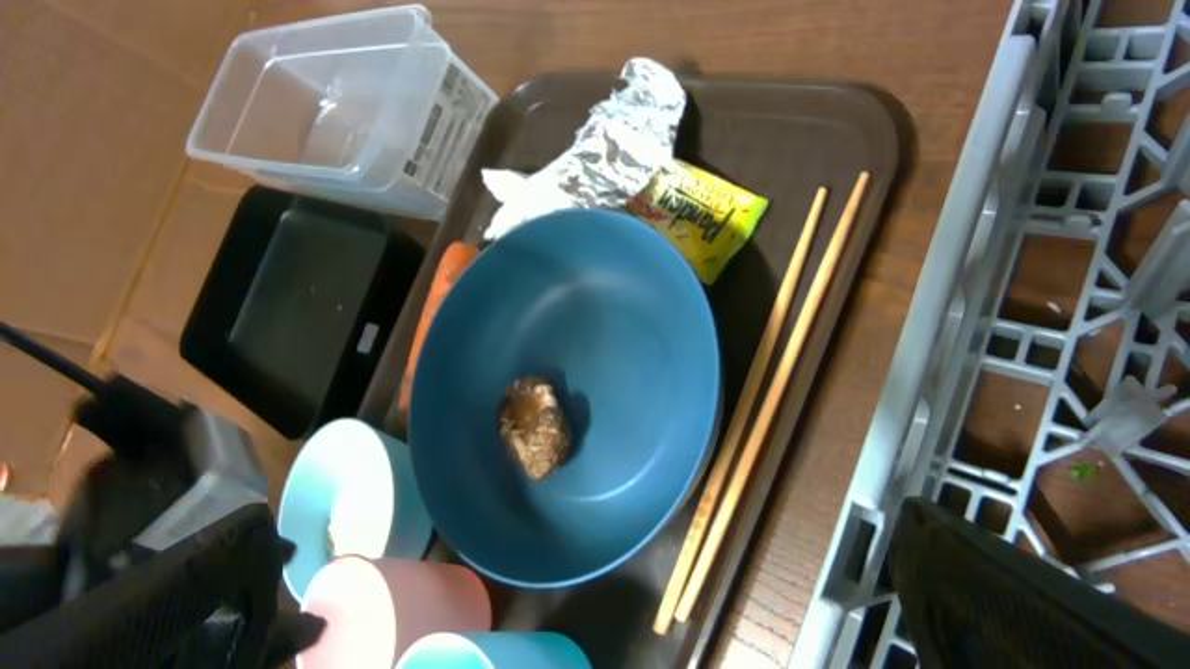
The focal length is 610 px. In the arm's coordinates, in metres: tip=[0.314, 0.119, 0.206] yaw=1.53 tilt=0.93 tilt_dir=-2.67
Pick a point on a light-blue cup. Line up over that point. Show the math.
Light-blue cup: at (348, 480)
Where the gripper would land: (855, 550)
Error right in the picture ≈ -0.330 m
Error up in the picture ≈ 0.045 m
Picture right, in the arm's axes = (cos(yaw), sin(yaw)) = (cos(1.53), sin(1.53)) = (0.041, 0.999)
Picture up, in the arm's axes = (-sin(yaw), cos(yaw)) = (-0.999, 0.041)
Move = error right × picture right + error up × picture up = -0.330 × (0.041, 0.999) + 0.045 × (-0.999, 0.041) = (-0.058, -0.328) m
New position = tip + move = (0.314, 0.119) + (-0.058, -0.328) = (0.256, -0.209) m
Length of the move = √((-0.058)² + (-0.328)²) = 0.333 m
Lined up to begin with (within 0.02 m)? 0.333 ≥ 0.02, so no
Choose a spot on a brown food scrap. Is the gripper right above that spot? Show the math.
Brown food scrap: at (534, 430)
Where the gripper would land: (855, 550)
Error right in the picture ≈ -0.158 m
Error up in the picture ≈ 0.064 m
Picture right, in the arm's axes = (cos(yaw), sin(yaw)) = (cos(1.53), sin(1.53)) = (0.041, 0.999)
Picture up, in the arm's axes = (-sin(yaw), cos(yaw)) = (-0.999, 0.041)
Move = error right × picture right + error up × picture up = -0.158 × (0.041, 0.999) + 0.064 × (-0.999, 0.041) = (-0.070, -0.155) m
New position = tip + move = (0.314, 0.119) + (-0.070, -0.155) = (0.244, -0.036) m
Length of the move = √((-0.070)² + (-0.155)²) = 0.170 m
Lined up (within 0.02 m)? 0.170 ≥ 0.02, so no
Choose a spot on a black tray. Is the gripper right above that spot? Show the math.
Black tray: at (791, 138)
Where the gripper would land: (855, 550)
Error right in the picture ≈ -0.005 m
Error up in the picture ≈ 0.215 m
Picture right, in the arm's axes = (cos(yaw), sin(yaw)) = (cos(1.53), sin(1.53)) = (0.041, 0.999)
Picture up, in the arm's axes = (-sin(yaw), cos(yaw)) = (-0.999, 0.041)
Move = error right × picture right + error up × picture up = -0.005 × (0.041, 0.999) + 0.215 × (-0.999, 0.041) = (-0.215, 0.004) m
New position = tip + move = (0.314, 0.119) + (-0.215, 0.004) = (0.099, 0.123) m
Length of the move = √((-0.215)² + 0.004²) = 0.215 m
Lined up (within 0.02 m)? 0.215 ≥ 0.02, so no
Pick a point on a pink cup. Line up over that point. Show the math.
Pink cup: at (385, 601)
Where the gripper would land: (855, 550)
Error right in the picture ≈ -0.211 m
Error up in the picture ≈ -0.026 m
Picture right, in the arm's axes = (cos(yaw), sin(yaw)) = (cos(1.53), sin(1.53)) = (0.041, 0.999)
Picture up, in the arm's axes = (-sin(yaw), cos(yaw)) = (-0.999, 0.041)
Move = error right × picture right + error up × picture up = -0.211 × (0.041, 0.999) + (-0.026) × (-0.999, 0.041) = (0.017, -0.212) m
New position = tip + move = (0.314, 0.119) + (0.017, -0.212) = (0.331, -0.093) m
Length of the move = √(0.017² + (-0.212)²) = 0.213 m
Lined up to begin with (within 0.02 m)? 0.213 ≥ 0.02, so no
